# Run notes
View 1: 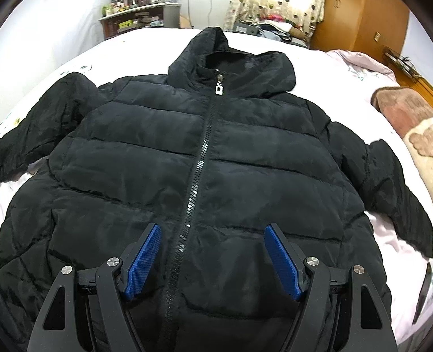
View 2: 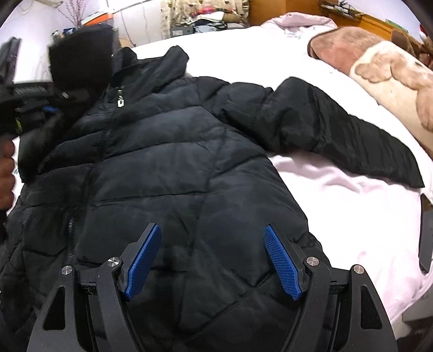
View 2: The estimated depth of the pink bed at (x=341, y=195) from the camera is 18.0 cm.
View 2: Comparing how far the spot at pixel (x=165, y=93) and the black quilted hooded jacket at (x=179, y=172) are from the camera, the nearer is the black quilted hooded jacket at (x=179, y=172).
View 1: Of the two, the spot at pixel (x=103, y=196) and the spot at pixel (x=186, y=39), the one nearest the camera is the spot at pixel (x=103, y=196).
